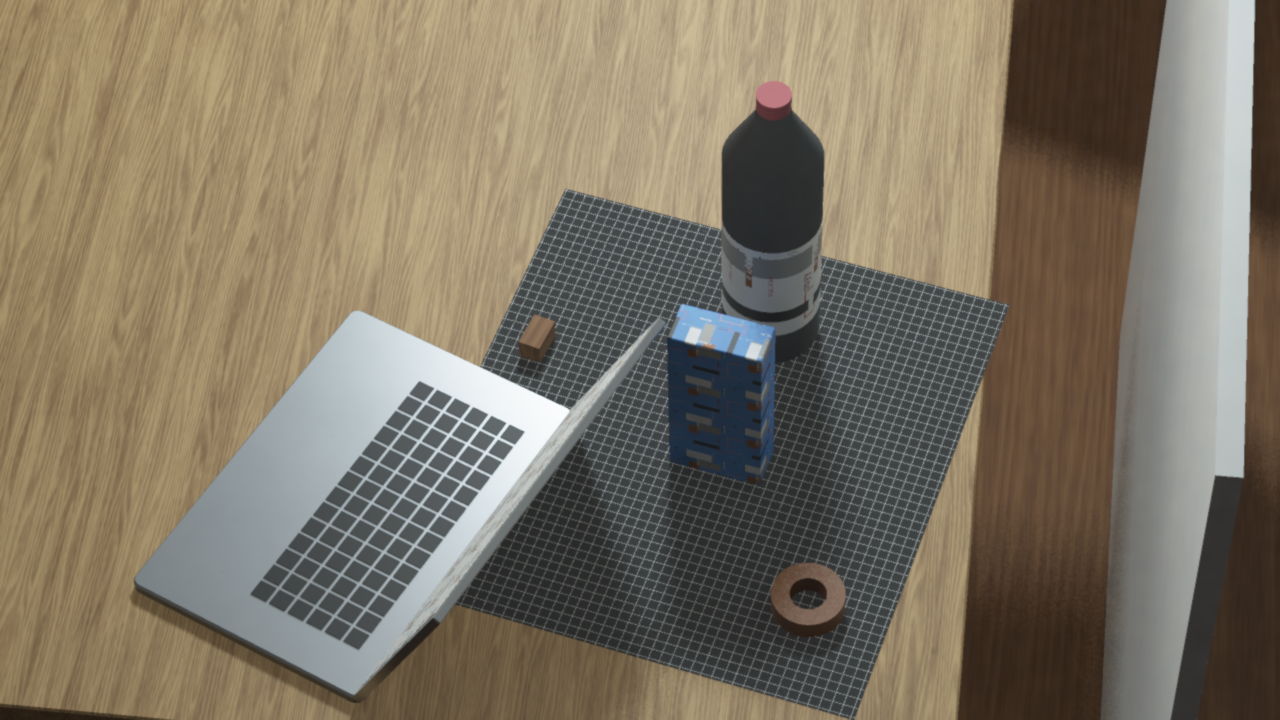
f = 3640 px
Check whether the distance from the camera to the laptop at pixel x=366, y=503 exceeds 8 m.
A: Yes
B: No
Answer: B
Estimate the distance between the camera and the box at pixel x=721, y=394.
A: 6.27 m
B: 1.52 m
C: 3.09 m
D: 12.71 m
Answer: C
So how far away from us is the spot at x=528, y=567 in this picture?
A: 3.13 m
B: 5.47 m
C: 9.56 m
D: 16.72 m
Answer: A
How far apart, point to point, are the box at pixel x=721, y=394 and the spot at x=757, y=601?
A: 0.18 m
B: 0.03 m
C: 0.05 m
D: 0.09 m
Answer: A
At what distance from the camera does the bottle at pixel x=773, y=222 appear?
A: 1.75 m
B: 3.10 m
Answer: B
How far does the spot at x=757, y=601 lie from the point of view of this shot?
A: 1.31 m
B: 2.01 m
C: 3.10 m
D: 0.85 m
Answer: C
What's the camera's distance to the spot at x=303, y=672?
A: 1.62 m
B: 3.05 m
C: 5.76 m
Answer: B
